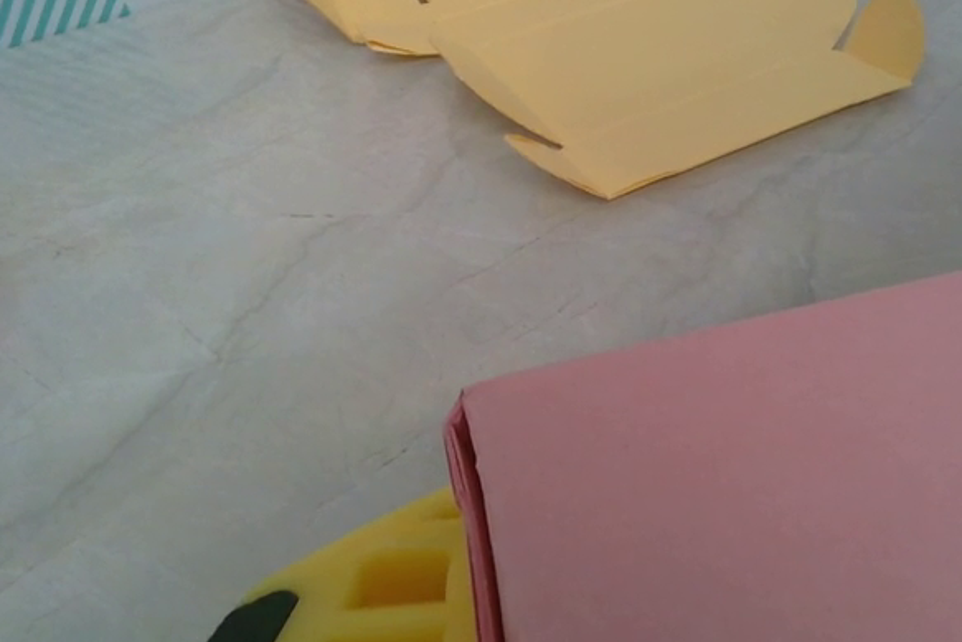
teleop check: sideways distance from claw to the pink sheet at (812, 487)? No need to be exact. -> 2 cm to the right, approximately.
